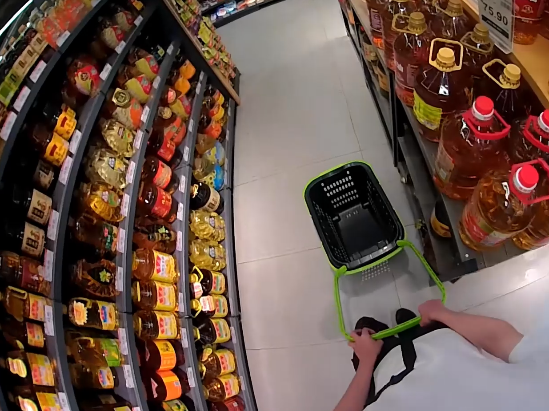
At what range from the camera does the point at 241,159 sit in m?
2.301

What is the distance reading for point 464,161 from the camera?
1.774ft

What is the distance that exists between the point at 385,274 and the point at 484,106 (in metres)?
1.293

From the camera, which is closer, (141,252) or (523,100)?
(523,100)

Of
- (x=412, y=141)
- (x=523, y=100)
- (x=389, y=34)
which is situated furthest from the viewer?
(x=412, y=141)

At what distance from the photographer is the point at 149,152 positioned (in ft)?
4.825

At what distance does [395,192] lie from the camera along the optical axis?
1.583m

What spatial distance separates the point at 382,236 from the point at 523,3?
141.4 centimetres

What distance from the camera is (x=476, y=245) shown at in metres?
0.595

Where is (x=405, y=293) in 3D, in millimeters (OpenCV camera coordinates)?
(730, 527, 1391)

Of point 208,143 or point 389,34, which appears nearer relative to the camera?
point 389,34

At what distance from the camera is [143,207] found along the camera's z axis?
52.92 inches

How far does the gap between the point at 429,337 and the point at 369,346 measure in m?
0.189

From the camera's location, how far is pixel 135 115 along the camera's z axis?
1255mm

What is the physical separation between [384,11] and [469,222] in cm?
77.2

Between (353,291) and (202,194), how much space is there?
1.135 meters

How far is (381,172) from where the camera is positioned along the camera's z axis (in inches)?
67.03

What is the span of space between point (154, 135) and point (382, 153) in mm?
1495

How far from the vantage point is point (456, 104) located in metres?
0.559

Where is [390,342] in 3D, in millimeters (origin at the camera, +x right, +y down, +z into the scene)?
(297, 387, 632)

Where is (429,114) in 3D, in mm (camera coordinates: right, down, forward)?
(428, -259, 645)

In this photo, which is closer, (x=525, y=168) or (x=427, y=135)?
(x=525, y=168)

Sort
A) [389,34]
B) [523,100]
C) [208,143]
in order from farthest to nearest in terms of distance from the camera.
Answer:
[208,143] → [389,34] → [523,100]
